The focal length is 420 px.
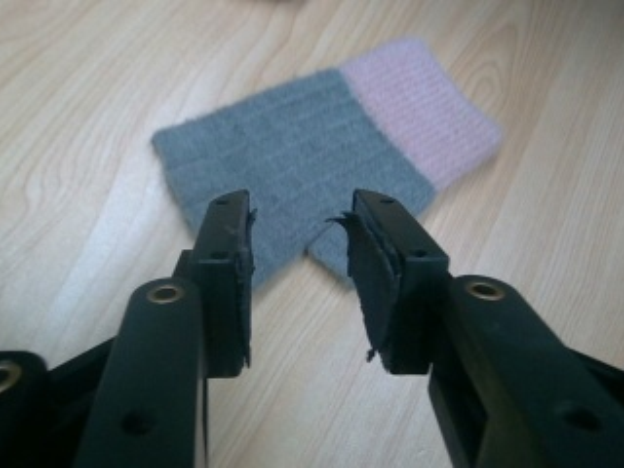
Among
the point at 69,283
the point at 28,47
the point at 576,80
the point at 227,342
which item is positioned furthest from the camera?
the point at 576,80

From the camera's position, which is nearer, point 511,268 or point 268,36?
point 511,268

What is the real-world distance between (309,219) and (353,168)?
0.126 feet

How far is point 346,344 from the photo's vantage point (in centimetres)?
18.7

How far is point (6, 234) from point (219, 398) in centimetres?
11.9

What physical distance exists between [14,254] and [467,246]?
0.210 m

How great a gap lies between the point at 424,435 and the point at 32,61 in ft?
0.864

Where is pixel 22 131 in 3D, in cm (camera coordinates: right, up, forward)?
(-14.2, 5.0, 19.5)

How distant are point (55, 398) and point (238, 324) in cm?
3.3

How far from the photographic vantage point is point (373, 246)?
94mm

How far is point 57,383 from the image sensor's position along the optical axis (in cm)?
6.3

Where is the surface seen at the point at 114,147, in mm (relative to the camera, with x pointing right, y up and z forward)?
(-98, 43, 200)

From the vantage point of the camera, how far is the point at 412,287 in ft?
0.265

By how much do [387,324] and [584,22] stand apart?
12.17 inches

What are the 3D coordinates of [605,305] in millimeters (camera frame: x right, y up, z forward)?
(142, -35, 218)

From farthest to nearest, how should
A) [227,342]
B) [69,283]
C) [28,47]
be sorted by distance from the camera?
[28,47] > [69,283] > [227,342]

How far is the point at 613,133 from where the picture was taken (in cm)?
26.1

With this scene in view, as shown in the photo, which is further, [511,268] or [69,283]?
[511,268]

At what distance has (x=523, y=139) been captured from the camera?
248 millimetres

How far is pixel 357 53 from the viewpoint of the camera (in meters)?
0.251

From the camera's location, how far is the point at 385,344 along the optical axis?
87 millimetres

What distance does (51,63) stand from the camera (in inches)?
8.34

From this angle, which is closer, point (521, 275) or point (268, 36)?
point (521, 275)
